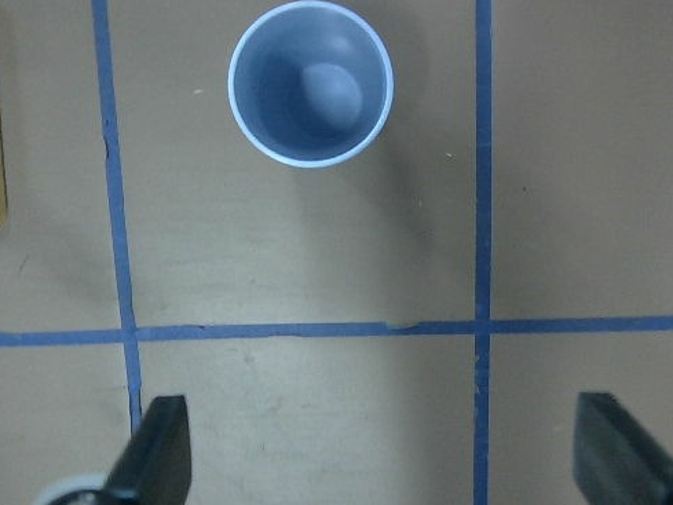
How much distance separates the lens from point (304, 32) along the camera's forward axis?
0.370m

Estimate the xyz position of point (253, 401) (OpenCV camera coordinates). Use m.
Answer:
(-0.057, 0.103, 0.446)

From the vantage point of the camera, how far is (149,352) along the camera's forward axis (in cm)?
44.3

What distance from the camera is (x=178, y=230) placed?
16.88 inches

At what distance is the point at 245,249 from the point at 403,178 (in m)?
0.115

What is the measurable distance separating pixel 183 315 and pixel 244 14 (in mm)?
201

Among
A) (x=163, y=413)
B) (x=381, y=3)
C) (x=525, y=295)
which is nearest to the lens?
(x=163, y=413)

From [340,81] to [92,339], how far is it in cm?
24.2

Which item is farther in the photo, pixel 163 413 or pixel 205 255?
pixel 205 255

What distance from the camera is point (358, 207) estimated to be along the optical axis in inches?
16.58

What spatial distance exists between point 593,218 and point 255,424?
0.266 m

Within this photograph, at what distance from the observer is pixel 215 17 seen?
1.332 feet

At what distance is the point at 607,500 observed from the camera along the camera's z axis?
12.6 centimetres

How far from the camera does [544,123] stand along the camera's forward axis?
0.407 metres

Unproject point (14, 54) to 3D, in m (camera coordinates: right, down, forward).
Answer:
(-0.209, -0.129, 0.415)

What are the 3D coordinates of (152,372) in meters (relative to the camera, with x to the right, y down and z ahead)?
(-0.128, 0.083, 0.446)

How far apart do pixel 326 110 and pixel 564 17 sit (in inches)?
6.21

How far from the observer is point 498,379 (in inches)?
17.15

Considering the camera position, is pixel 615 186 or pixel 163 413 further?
pixel 615 186

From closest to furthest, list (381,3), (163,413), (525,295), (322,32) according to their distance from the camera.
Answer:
(163,413) < (322,32) < (381,3) < (525,295)

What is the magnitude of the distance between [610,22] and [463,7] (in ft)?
0.299

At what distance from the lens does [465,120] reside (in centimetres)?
40.9

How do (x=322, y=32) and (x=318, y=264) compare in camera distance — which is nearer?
(x=322, y=32)
